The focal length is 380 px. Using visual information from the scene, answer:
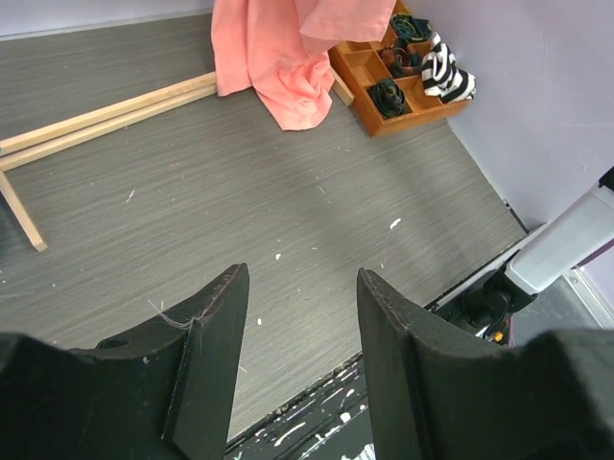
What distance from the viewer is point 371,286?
0.12 meters

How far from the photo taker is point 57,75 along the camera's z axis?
1.973 feet

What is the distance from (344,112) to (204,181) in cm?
32.8

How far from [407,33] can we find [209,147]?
1.785ft

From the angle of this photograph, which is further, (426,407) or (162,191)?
(162,191)

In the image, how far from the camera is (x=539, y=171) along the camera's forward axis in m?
0.79

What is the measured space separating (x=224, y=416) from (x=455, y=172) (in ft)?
2.58

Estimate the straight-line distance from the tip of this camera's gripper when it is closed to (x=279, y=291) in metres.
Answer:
0.44

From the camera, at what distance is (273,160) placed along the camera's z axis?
0.67 metres

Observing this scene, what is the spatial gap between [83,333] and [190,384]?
492 mm

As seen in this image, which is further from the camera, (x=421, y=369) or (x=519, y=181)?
(x=519, y=181)

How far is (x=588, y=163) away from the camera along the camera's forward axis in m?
0.71

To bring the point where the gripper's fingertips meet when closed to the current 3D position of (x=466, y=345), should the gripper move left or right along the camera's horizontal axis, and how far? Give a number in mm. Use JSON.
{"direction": "right", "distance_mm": 33}

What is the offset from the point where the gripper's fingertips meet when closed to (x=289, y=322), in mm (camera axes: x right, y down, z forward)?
(-24, 120, 416)

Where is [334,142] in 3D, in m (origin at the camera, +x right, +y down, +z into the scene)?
(0.053, -0.172, 0.723)

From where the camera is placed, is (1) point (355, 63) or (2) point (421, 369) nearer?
(2) point (421, 369)

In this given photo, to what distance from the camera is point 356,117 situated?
0.77 meters

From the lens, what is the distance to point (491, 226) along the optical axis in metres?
0.77

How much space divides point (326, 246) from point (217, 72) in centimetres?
35.1

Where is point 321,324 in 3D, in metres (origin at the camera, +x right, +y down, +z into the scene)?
(0.023, 0.143, 0.579)

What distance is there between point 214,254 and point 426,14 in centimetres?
73.8

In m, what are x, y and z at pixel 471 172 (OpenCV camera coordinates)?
(0.357, -0.129, 0.811)

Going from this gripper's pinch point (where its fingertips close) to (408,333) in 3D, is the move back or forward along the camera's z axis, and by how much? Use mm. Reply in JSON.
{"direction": "back", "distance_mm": 67}

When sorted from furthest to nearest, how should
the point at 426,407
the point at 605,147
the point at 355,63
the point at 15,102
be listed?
the point at 355,63, the point at 605,147, the point at 15,102, the point at 426,407

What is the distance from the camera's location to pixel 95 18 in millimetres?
658

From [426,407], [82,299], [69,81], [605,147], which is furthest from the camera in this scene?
[605,147]

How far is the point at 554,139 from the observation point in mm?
738
